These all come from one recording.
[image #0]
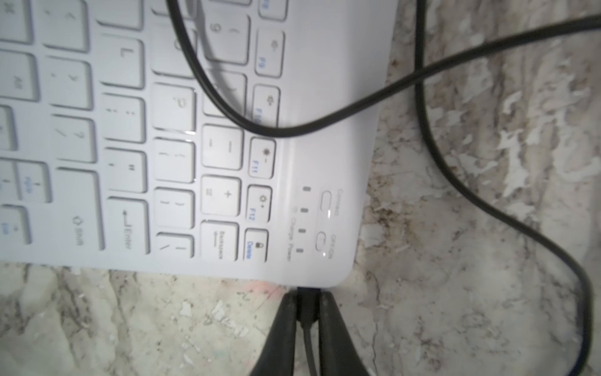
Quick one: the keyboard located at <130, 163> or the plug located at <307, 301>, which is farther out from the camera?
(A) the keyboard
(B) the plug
B
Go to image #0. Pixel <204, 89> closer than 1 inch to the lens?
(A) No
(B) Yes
A
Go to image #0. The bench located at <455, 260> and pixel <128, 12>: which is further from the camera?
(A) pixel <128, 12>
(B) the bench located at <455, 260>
B
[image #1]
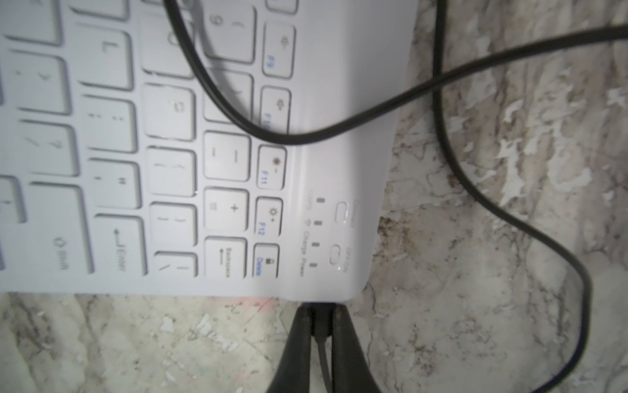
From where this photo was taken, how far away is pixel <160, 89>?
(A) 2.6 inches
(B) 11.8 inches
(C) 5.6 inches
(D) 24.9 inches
A
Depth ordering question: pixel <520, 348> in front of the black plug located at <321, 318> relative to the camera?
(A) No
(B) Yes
A
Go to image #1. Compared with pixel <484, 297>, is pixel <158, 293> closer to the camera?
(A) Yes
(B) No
A
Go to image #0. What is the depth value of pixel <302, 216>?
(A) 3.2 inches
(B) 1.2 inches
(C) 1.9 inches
A
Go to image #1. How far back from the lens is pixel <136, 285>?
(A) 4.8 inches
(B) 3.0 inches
B
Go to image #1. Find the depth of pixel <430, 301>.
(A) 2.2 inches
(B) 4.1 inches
B
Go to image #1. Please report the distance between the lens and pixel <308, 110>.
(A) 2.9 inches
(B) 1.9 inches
A
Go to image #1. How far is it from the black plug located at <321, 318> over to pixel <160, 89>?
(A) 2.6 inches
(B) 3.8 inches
B
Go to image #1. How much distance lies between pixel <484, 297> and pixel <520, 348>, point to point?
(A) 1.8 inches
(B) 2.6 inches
A
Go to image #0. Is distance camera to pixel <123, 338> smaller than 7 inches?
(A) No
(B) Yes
B
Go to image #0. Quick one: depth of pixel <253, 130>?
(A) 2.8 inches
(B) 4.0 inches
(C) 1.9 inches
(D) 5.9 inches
A
